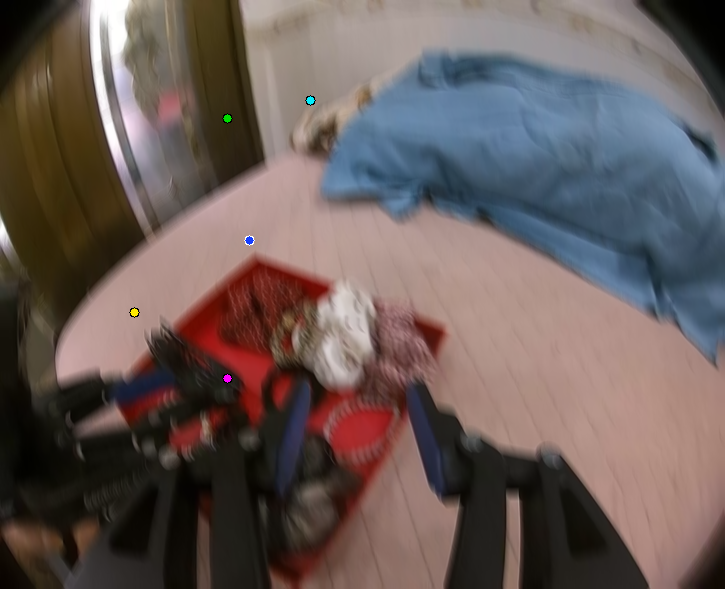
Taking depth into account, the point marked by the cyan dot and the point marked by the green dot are 31.8 centimetres apart.
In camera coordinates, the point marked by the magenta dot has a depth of 21.0 centimetres.
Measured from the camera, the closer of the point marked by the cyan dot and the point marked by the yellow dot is the point marked by the yellow dot.
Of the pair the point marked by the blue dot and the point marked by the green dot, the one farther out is the point marked by the green dot.
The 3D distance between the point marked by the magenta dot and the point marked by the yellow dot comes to 25.2 centimetres.
